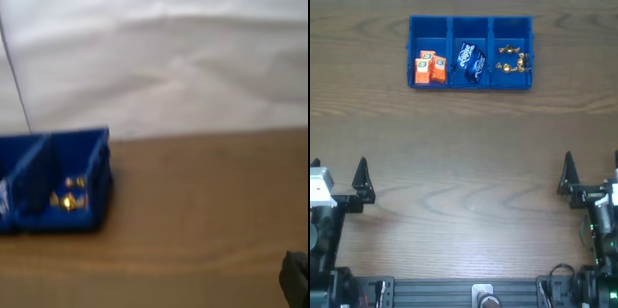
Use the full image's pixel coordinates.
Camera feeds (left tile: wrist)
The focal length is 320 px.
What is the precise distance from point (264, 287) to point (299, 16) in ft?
1.43

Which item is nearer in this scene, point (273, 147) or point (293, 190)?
point (293, 190)

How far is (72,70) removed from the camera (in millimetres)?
569

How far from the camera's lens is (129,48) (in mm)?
549

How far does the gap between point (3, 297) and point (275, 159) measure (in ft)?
1.40

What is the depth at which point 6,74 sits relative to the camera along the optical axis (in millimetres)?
571

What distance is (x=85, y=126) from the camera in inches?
24.33

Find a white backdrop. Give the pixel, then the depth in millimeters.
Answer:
[218,47], 547 millimeters

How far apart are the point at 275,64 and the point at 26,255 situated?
49.5 centimetres

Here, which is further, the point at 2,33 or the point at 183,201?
the point at 2,33

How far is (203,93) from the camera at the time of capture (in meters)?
0.58

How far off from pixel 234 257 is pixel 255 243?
0.03 m

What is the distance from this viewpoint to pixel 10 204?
367 millimetres

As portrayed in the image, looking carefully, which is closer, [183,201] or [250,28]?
[183,201]

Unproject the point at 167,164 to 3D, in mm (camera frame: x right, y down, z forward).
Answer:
(22, 18, 529)

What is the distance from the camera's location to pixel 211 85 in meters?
0.58

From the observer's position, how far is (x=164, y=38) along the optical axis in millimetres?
541

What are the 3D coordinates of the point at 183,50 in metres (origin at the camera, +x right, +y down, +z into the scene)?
(0.051, -0.180, 0.549)
